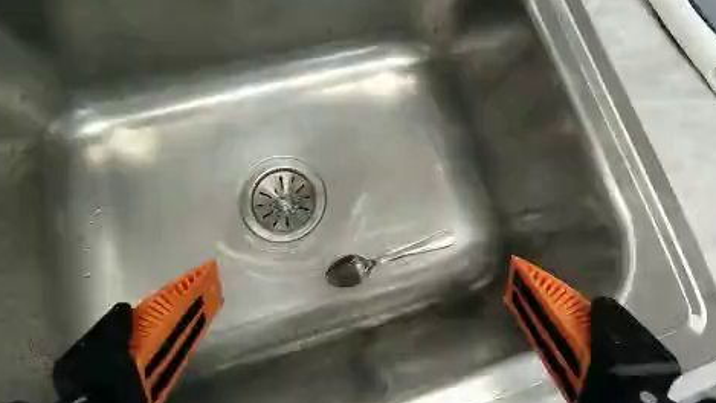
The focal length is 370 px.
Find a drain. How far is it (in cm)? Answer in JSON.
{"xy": [283, 199], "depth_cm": 47.1}
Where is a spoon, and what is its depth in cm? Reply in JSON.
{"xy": [351, 267], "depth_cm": 45.5}
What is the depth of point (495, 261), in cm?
44.8
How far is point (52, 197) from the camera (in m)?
0.413
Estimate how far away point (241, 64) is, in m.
0.472
